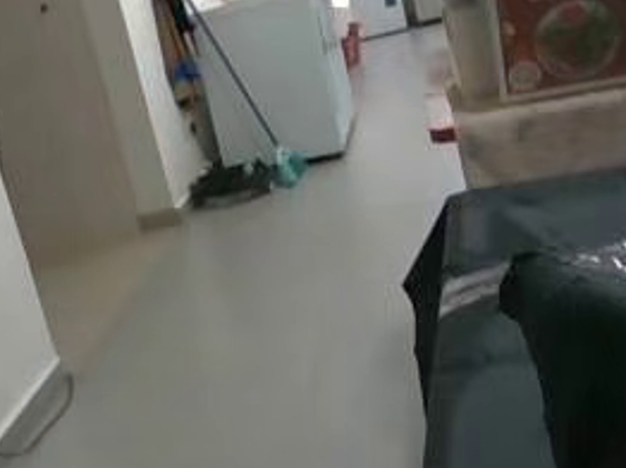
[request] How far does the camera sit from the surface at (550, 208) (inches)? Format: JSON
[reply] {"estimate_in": 31.7}
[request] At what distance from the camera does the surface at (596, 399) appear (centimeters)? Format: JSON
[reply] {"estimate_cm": 9.1}
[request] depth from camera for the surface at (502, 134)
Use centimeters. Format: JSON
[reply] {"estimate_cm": 117.6}
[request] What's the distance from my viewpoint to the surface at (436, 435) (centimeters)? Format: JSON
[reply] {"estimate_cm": 51.2}
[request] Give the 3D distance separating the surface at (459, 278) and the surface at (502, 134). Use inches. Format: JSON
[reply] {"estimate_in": 19.9}
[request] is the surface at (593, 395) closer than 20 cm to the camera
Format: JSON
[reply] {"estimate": true}
